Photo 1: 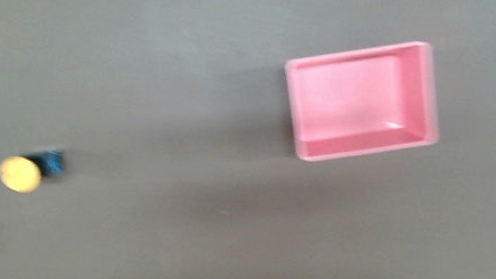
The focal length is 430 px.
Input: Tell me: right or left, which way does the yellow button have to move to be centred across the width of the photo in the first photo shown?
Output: Right
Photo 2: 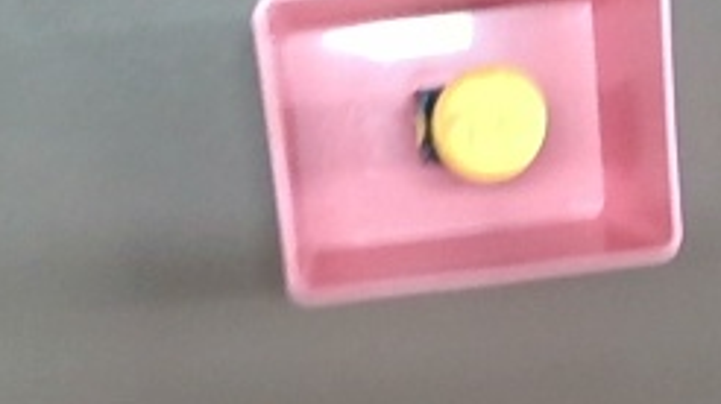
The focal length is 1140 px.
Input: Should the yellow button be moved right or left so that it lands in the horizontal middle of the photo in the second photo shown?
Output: Left
